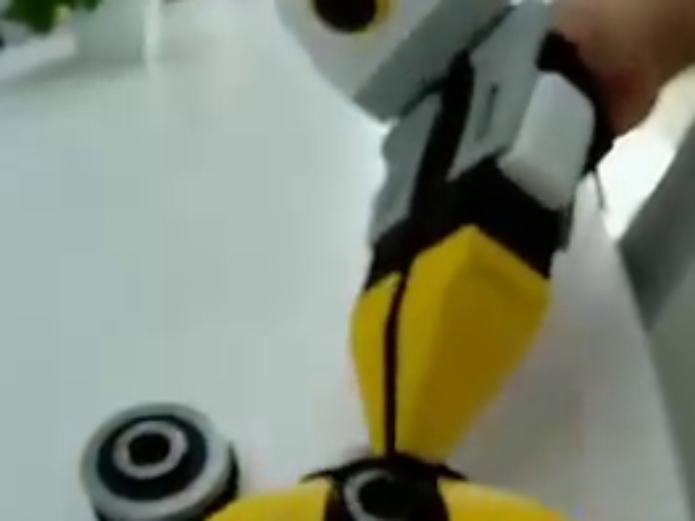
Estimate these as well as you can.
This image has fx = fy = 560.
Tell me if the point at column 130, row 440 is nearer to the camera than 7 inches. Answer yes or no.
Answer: yes
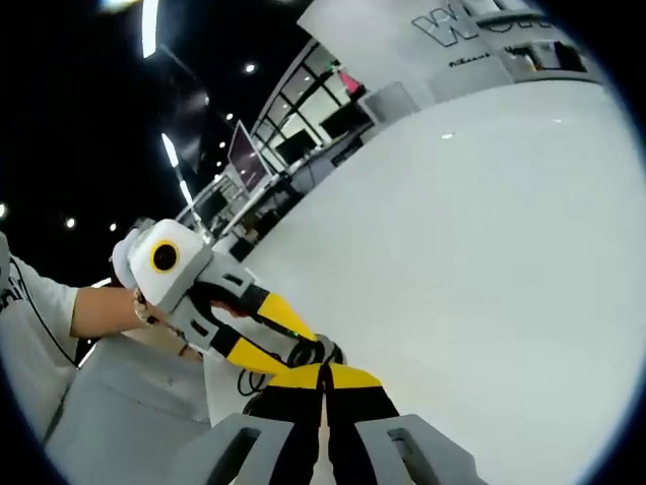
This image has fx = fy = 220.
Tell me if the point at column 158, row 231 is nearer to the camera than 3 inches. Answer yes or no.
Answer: no
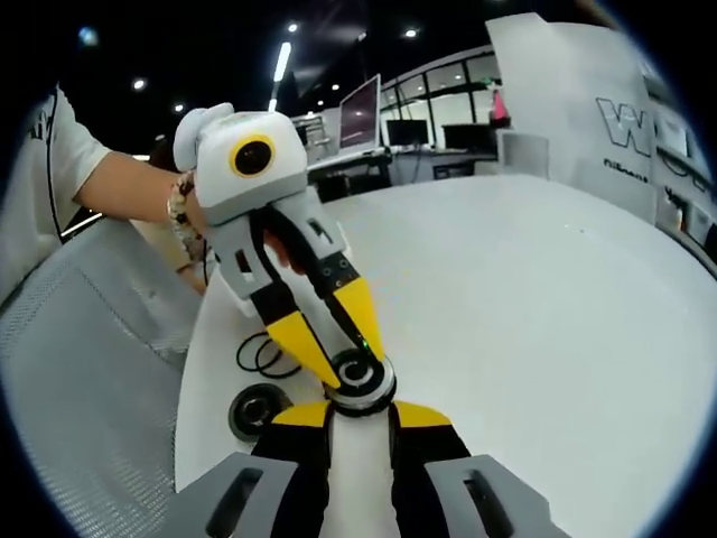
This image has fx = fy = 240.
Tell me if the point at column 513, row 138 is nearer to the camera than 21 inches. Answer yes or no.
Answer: no
